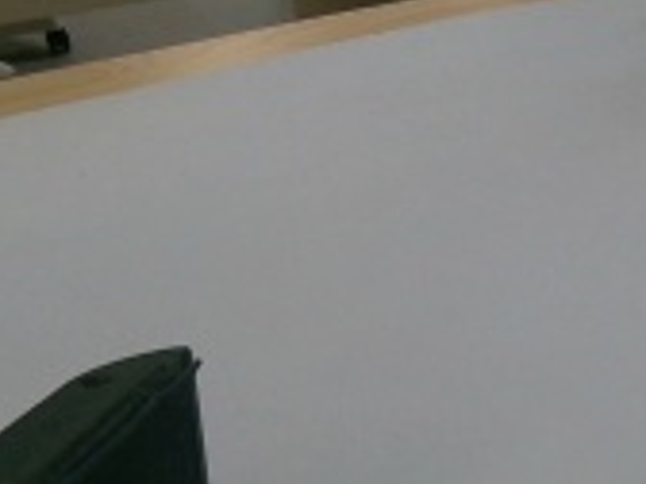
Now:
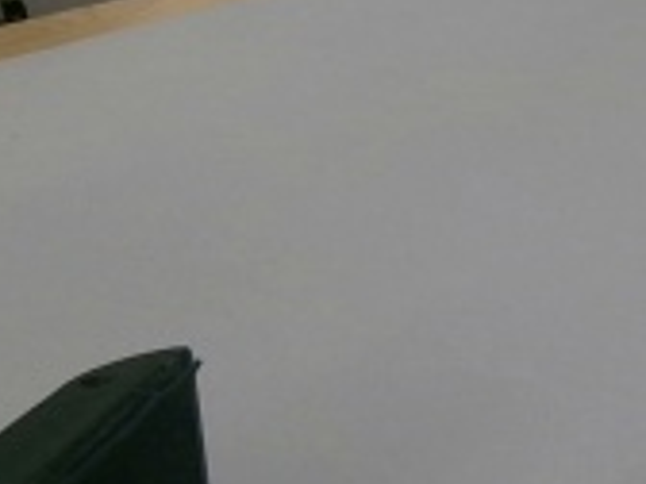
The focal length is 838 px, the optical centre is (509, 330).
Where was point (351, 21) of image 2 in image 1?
[395, 78]
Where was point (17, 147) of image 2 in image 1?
[84, 187]
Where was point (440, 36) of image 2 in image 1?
[478, 96]
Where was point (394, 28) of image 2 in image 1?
[435, 87]
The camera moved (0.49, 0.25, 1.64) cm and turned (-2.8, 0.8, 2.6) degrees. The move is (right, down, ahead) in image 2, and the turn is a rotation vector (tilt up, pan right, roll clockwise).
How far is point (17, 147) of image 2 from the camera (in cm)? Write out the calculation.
Match in image 1: (84, 187)
Lens distortion: small
Without the rotation = (84, 187) rotated by (2.8, -0.8, -2.6) degrees = (58, 163)
Parallax in x = 58 - 17 = 41 px
Pixels from centre = 58 - 509 = -451 px
Depth = (focal length × move right - pixels from centre × move ahead) / parallax = (838 × 0.49 - (-451) × 1.64) / 41 = (410.62 - (-739.64)) / 41 = 1150.26 / 41 = 28.1 cm
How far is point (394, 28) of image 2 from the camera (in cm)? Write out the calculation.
Match in image 1: (435, 87)
Lens distortion: small
Without the rotation = (435, 87) rotated by (2.8, -0.8, -2.6) degrees = (410, 46)
Parallax in y = 46 - 28 = 18 px
Pixels from centre = 46 - 330 = -284 px
Depth = (focal length × move down - pixels from centre × move ahead) / parallax = (838 × 0.25 - (-284) × 1.64) / 18 = (209.5 - (-465.76)) / 18 = 675.26 / 18 = 37.5 cm
